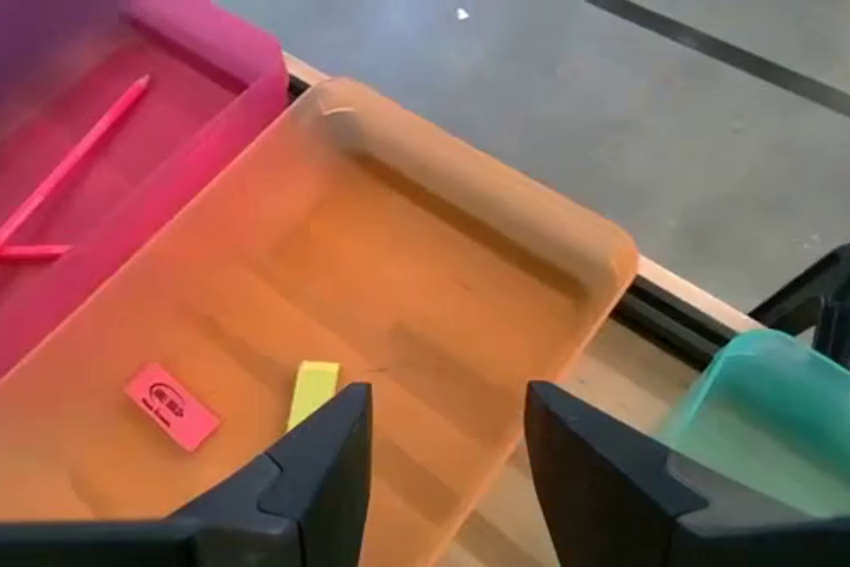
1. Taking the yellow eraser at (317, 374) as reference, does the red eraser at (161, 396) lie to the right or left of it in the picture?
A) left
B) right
A
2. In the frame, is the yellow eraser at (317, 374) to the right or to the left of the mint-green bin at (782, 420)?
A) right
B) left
B
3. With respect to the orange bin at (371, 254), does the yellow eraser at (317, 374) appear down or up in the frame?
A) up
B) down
B
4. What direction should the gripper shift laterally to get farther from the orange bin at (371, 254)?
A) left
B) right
B
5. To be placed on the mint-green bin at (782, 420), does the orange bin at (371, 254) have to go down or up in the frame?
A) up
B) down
B
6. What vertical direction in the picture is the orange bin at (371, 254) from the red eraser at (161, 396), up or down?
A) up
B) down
A
